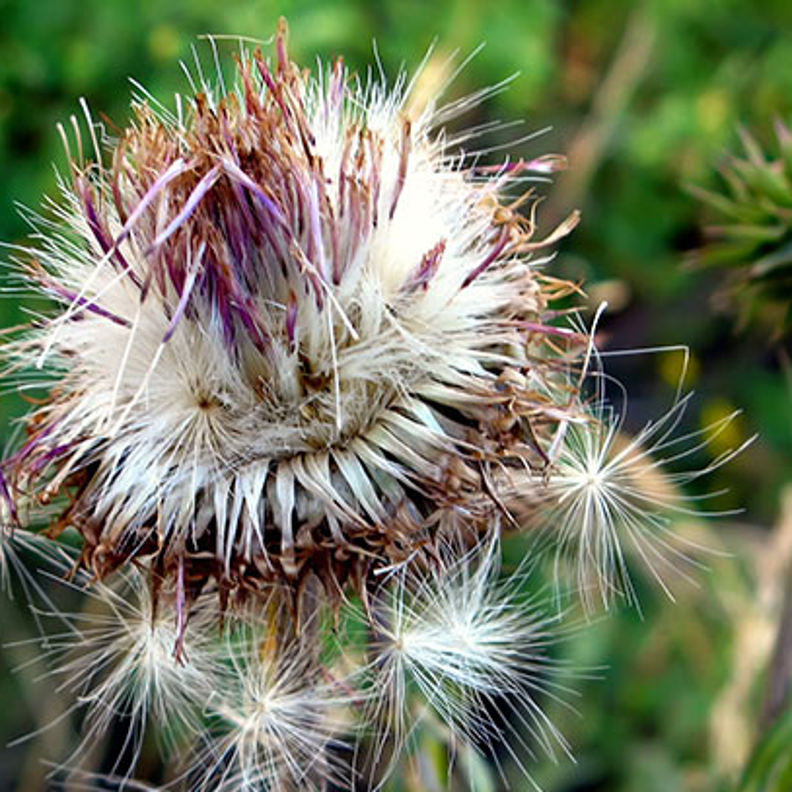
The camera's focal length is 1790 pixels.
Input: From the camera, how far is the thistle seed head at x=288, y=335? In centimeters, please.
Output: Maybe 16.3 cm.
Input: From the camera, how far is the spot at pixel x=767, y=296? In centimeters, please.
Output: Maybe 20.6 cm.
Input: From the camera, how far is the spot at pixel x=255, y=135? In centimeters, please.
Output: Maybe 16.0 cm.
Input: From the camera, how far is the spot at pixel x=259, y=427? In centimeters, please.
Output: Maybe 16.5 cm.
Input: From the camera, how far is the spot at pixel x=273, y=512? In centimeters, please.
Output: Maybe 16.2 cm.
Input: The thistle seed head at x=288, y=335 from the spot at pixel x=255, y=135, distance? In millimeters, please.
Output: Estimated: 18 mm.
